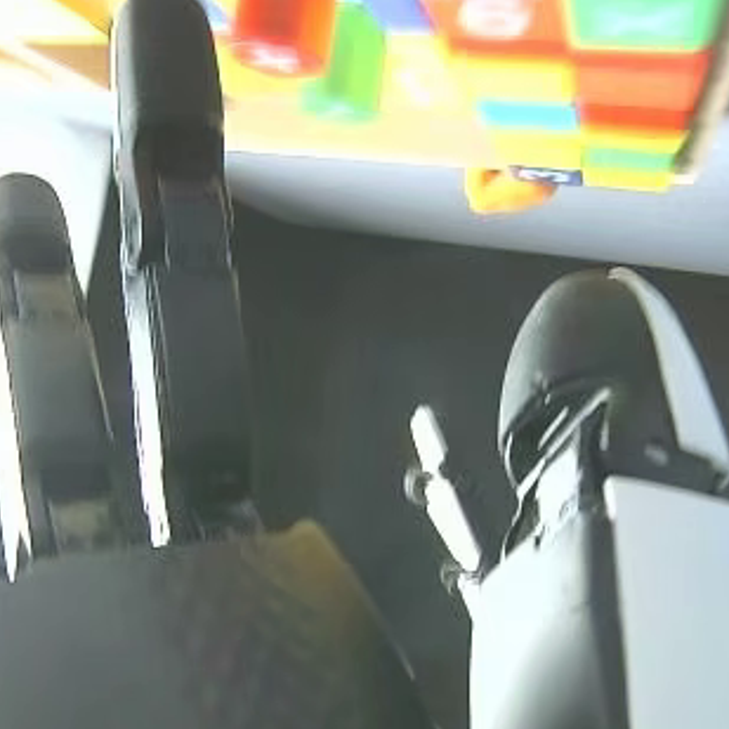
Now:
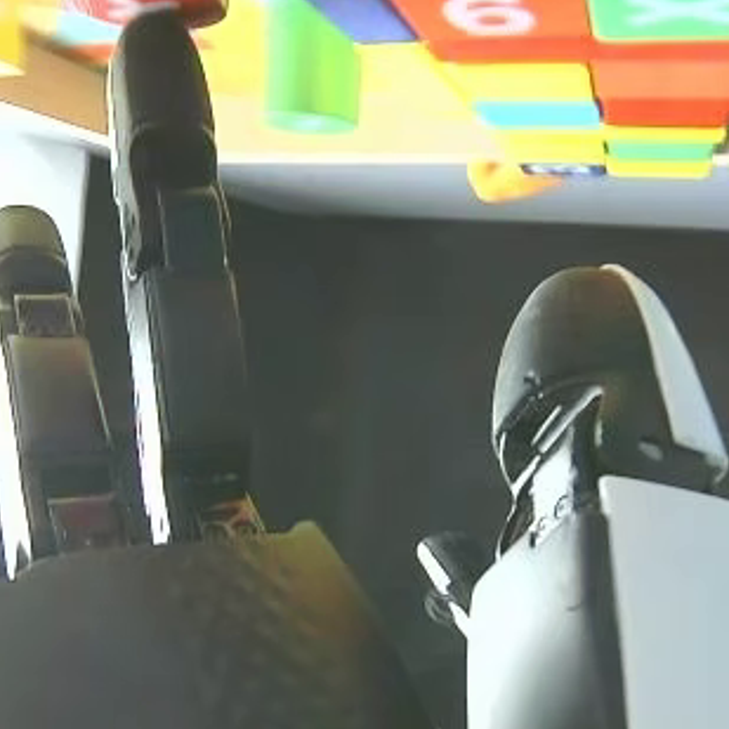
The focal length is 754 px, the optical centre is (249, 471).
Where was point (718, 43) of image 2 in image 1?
[666, 55]
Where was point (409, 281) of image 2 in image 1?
[399, 297]
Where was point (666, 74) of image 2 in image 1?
[629, 81]
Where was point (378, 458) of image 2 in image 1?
[358, 462]
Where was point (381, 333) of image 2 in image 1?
[369, 344]
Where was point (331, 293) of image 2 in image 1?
[325, 302]
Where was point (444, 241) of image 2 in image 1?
[435, 262]
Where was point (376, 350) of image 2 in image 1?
[363, 359]
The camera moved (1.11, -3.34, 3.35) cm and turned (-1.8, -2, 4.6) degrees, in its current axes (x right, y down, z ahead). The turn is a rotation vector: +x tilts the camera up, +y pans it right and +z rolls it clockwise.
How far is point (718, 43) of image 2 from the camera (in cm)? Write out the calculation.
Match in image 1: (666, 55)
Lens distortion: too large to triangulate
Depth ≈ 12.9 cm
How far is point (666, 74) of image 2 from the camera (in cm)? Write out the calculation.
Match in image 1: (629, 81)
Lens distortion: too large to triangulate
Depth ≈ 14.8 cm
